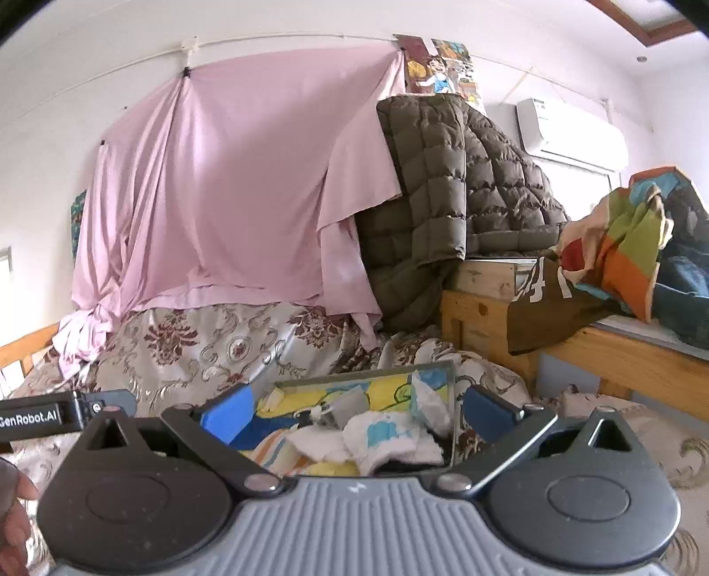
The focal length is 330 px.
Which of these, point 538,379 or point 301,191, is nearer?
point 538,379

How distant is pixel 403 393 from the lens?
52.6 centimetres

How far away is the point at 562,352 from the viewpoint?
0.39 metres

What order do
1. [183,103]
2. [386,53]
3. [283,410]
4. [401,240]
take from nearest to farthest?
[283,410] < [401,240] < [183,103] < [386,53]

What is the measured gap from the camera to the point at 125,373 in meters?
0.59

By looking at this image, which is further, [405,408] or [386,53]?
[386,53]

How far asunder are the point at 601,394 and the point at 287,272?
37.11 inches

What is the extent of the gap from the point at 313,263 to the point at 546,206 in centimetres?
72.3

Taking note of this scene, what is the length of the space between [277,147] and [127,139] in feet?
2.14

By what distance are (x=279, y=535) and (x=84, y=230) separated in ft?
4.59

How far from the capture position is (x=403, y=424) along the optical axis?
368mm

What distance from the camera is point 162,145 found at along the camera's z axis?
0.96 m

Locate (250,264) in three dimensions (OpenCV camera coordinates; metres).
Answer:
(-0.359, -0.143, 1.044)

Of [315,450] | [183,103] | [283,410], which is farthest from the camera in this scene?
[183,103]

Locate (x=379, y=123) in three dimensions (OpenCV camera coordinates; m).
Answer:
(0.056, -0.494, 0.781)

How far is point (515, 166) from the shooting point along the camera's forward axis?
0.76m

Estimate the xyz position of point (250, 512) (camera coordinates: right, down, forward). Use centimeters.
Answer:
(-1.9, 3.6, 4.7)

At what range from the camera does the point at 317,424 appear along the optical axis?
45.3cm

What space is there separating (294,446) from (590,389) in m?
0.40

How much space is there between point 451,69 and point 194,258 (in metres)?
1.35

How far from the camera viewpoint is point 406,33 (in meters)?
1.13

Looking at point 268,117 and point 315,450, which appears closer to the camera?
point 315,450

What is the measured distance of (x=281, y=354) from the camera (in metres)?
0.68
